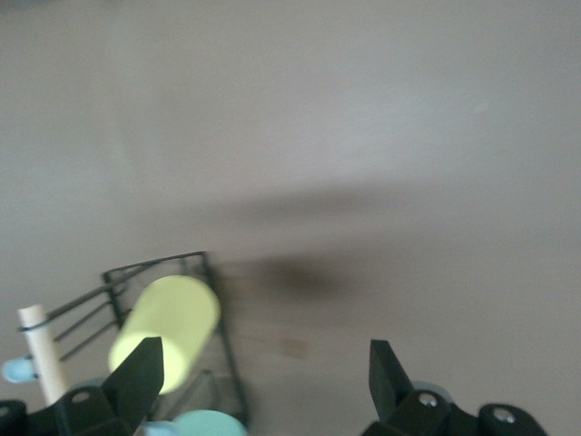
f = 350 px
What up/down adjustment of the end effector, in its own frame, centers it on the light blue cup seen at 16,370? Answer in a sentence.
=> Jog 8.0 cm down.
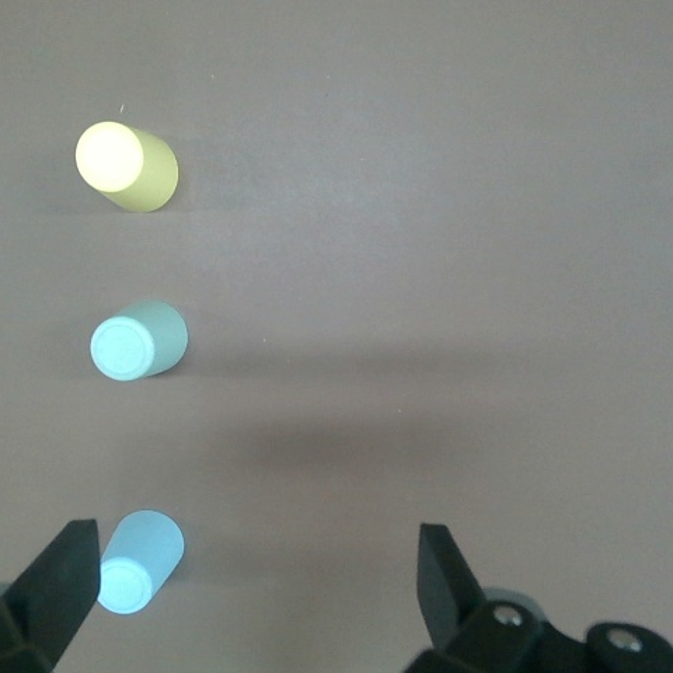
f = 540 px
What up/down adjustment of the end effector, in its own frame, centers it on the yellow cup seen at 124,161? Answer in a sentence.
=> Jog 17.1 cm up.
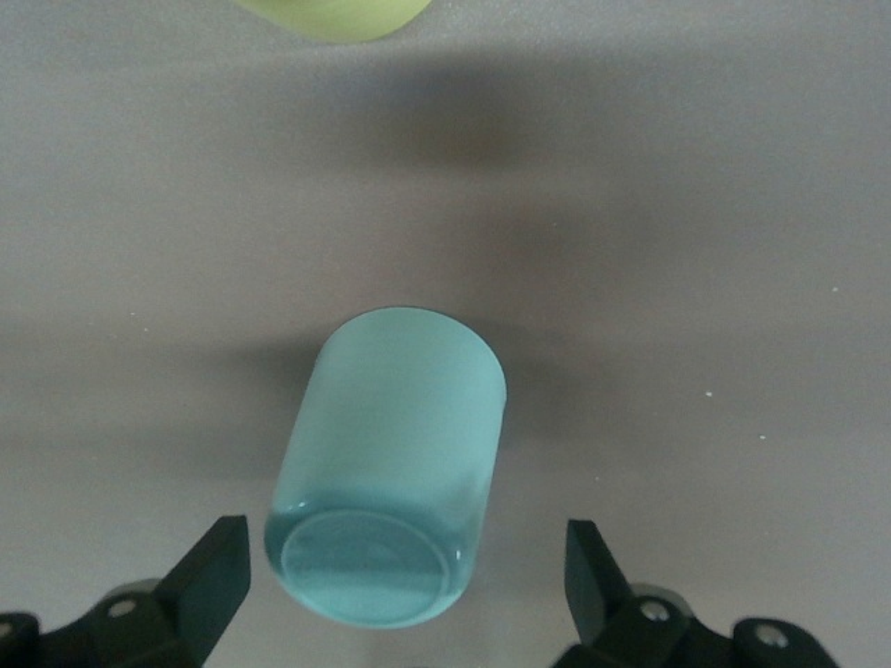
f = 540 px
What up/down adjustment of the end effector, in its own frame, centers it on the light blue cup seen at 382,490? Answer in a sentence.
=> Jog 2.7 cm up.
